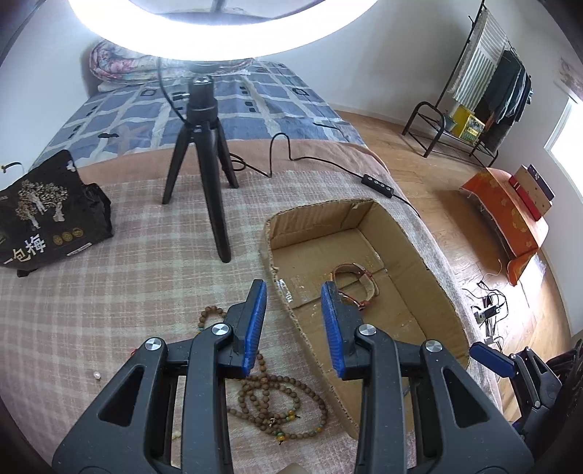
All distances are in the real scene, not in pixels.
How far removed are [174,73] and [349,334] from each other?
1.030 meters

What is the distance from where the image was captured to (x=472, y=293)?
74.2 centimetres

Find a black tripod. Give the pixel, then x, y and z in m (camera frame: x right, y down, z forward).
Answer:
(204,146), at (-0.083, -0.080, 0.192)

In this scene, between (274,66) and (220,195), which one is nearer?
(220,195)

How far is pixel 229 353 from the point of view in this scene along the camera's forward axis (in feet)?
0.225

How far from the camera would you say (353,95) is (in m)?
1.491

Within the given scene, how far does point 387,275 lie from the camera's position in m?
0.289

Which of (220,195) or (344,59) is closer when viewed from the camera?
(220,195)

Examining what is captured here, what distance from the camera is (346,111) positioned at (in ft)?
5.254

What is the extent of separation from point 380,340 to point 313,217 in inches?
8.23

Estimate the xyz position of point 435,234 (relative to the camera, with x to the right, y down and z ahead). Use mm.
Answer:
(677, 23, 911)

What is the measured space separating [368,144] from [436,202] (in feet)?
1.810

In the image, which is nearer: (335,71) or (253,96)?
(253,96)

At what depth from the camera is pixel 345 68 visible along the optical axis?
1.285m

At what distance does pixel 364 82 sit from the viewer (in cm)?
140.2

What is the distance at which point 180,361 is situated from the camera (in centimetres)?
6.0

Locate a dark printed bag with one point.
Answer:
(44,212)

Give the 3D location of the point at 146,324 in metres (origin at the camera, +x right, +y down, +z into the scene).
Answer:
(-0.156, 0.101, 0.187)

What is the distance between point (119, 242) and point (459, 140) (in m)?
2.283
